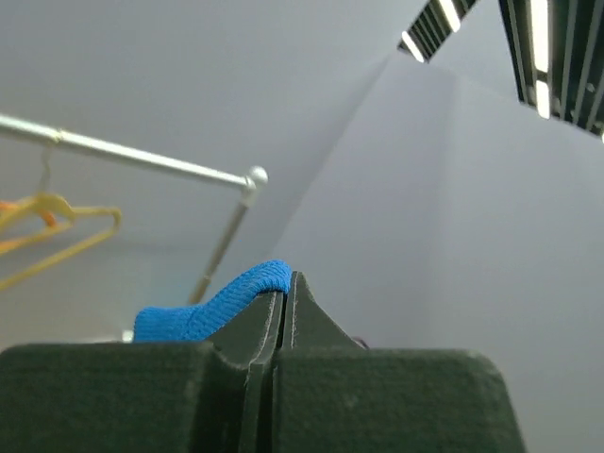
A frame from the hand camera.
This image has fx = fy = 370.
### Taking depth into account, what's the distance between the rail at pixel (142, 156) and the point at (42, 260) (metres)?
About 0.313 m, straight-line.

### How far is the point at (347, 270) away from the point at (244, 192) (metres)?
I'd say 0.439 m.

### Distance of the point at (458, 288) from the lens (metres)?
Its depth is about 0.826 m.

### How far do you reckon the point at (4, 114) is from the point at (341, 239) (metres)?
They're about 0.747 m apart.

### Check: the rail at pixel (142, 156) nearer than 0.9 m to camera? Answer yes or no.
Yes

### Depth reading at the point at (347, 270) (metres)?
Around 0.993 m.

